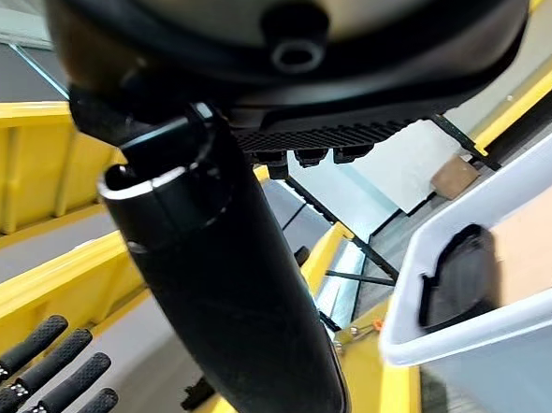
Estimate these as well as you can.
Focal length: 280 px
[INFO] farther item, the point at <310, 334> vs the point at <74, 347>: The point at <74, 347>.
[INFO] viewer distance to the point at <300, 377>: 76 mm.
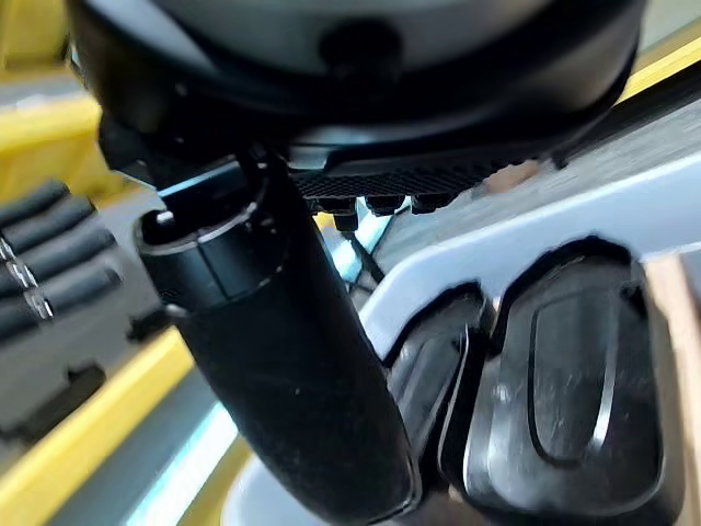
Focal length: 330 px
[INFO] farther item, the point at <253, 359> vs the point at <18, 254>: The point at <18, 254>.
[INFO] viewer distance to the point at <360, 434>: 78 mm.
